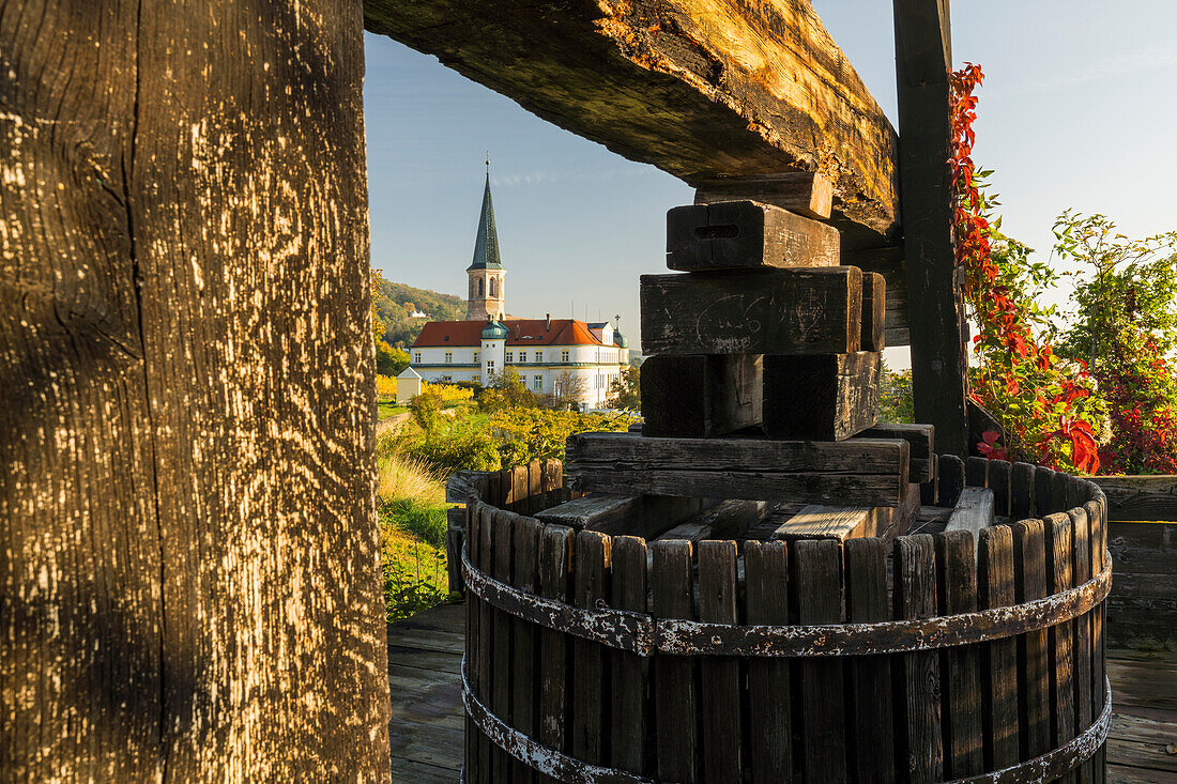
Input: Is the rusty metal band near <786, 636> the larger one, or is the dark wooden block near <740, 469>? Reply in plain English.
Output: The rusty metal band, I'd say.
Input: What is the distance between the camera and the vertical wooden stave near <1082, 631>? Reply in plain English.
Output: Estimated at 2.08 metres.
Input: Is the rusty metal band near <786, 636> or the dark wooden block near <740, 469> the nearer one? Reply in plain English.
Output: The rusty metal band sits closer.
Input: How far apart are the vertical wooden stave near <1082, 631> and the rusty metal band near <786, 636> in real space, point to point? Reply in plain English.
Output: Estimated: 0.71 metres.
